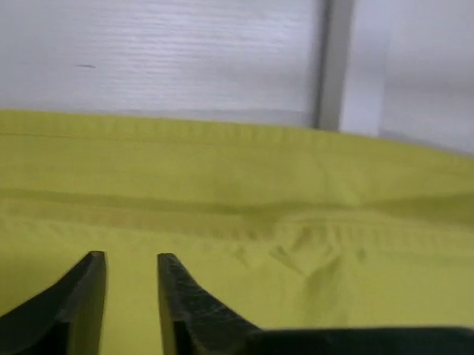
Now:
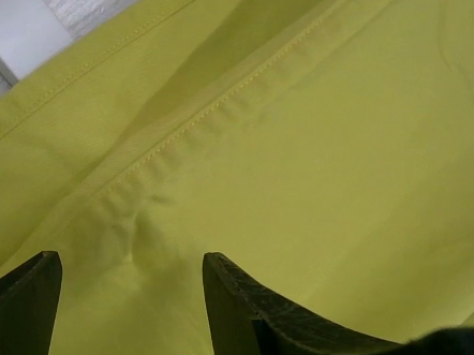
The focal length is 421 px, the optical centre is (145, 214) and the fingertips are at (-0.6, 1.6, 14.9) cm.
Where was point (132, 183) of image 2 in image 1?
[358, 233]
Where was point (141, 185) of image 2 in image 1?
[362, 238]
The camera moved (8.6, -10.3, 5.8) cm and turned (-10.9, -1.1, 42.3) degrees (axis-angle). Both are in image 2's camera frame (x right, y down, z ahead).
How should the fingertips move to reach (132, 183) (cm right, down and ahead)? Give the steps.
In image 1: (358, 233)
Lens distortion: small
Without the rotation = (358, 233) rotated by (10.9, 1.1, -42.3) degrees = (303, -1)
Shift in y = -1 - 183 = -184 px
Pixels from centre = -1 - 214 = -215 px
Depth = (focal length * move down - pixels from centre * move ahead) / shift = (421 * (-10.3) - (-215) * 5.8) / (-184) = (-4336.3 - (-1247)) / (-184) = -3089.3 / (-184) = 16.8 cm
Right of the camera = (x - centre x) * depth / focal length = (132 - 145) * 16.8 / 421 = -0.5 cm
Down from the camera = (y - centre y) * depth / focal length = (183 - 214) * 16.8 / 421 = -1.2 cm
From the fingertips = (right, down, depth) - fingertips = (-0.5, -1.2, 16.8) - (-0.6, 1.6, 14.9) = (0.1, -2.8, 1.9) cm
Would closing now pinch that exact spot? no
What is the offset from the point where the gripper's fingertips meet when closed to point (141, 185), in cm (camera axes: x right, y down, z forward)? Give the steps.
In image 1: (362, 238)
Lens distortion: small
Without the rotation = (362, 238) rotated by (10.9, 1.1, -42.3) degrees = (309, 0)
Shift in y = 0 - 185 = -185 px
Pixels from centre = 0 - 214 = -214 px
Depth = (focal length * move down - pixels from centre * move ahead) / shift = (421 * (-10.3) - (-214) * 5.8) / (-185) = (-4336.3 - (-1241.2)) / (-185) = -3095.1 / (-185) = 16.7 cm
Right of the camera = (x - centre x) * depth / focal length = (141 - 145) * 16.7 / 421 = -0.2 cm
Down from the camera = (y - centre y) * depth / focal length = (185 - 214) * 16.7 / 421 = -1.2 cm
From the fingertips = (right, down, depth) - fingertips = (-0.2, -1.2, 16.7) - (-0.6, 1.6, 14.9) = (0.4, -2.8, 1.8) cm
Would closing now pinch that exact spot? no
